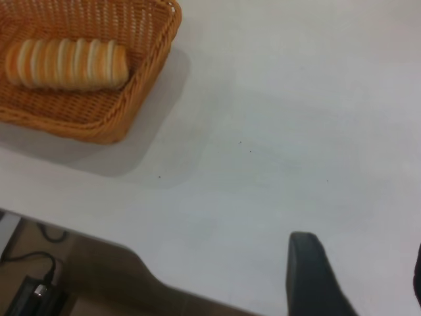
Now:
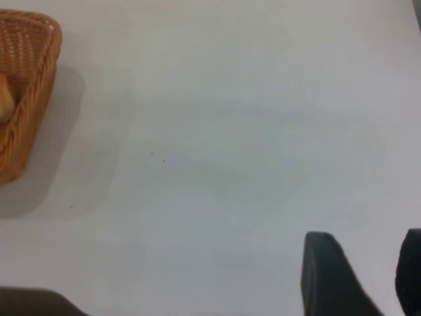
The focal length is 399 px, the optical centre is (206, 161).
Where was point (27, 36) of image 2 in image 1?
[150, 14]
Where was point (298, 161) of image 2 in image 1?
[390, 177]
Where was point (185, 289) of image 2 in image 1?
[250, 277]
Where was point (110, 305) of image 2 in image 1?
[178, 274]
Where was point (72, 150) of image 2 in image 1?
[169, 126]
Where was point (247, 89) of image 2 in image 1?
[349, 95]
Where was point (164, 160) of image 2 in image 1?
[251, 151]
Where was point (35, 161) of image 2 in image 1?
[136, 130]
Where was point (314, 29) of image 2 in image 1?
out of view
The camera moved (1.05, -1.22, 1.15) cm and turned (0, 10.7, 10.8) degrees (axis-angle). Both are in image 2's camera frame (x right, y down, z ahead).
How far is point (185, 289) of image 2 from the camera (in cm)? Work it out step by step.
In image 1: (250, 277)
Lens distortion: small
Without the rotation = (250, 277) rotated by (0, -10.7, -10.8) degrees = (197, 273)
Shift in y = 273 − 289 = -16 px
Pixels from centre = 273 − 161 = 112 px
Depth = (focal length × move down − pixels from centre × move ahead) / shift = (399 × (-1.22) − 112 × 1.15) / (-16) = (-486.78 − 128.8) / (-16) = -615.58 / (-16) = 38.5 cm
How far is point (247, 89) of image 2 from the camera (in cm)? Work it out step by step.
In image 1: (349, 95)
Lens distortion: small
Without the rotation = (349, 95) rotated by (0, -10.7, -10.8) degrees = (256, 80)
Shift in x = 256 − 247 = 9 px, too small to triangulate
Depth by eye ≈ 49.4 cm
